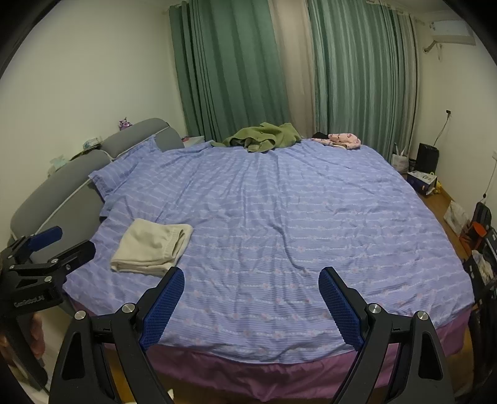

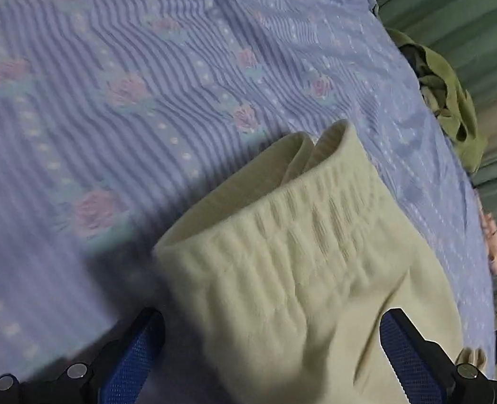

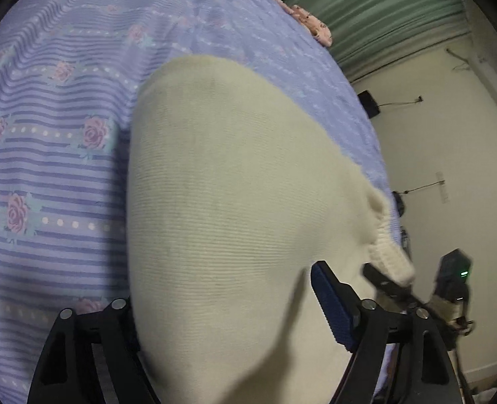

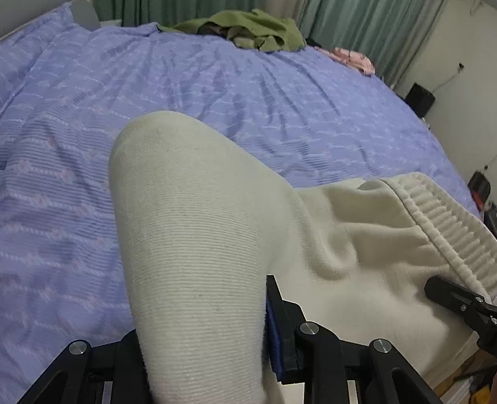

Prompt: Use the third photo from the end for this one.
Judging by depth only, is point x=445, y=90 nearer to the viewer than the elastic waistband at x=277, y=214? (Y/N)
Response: N.

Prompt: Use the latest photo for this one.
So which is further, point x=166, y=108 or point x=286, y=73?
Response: Point x=286, y=73.

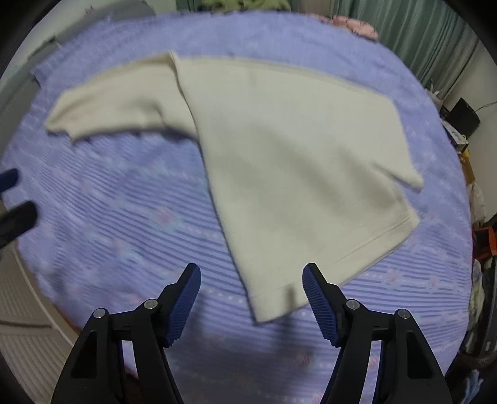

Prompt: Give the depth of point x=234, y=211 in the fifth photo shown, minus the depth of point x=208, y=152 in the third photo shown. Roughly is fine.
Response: 0.1 meters.

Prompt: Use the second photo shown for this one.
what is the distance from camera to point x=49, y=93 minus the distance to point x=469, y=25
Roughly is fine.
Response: -1.1 meters.

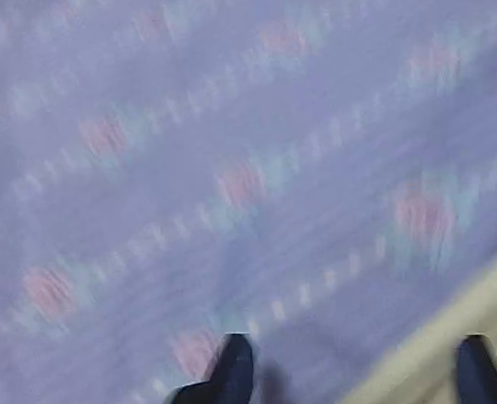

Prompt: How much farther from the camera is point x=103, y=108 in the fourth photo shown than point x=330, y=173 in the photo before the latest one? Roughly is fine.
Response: 0.2 meters.

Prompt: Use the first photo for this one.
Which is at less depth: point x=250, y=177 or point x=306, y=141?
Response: Point x=250, y=177.

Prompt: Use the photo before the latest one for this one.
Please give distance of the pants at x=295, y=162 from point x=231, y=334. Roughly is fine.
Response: 0.2 meters.

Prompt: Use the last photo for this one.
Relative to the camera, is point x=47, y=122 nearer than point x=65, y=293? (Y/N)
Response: N.

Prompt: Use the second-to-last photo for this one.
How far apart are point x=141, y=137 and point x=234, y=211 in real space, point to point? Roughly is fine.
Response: 0.2 meters.

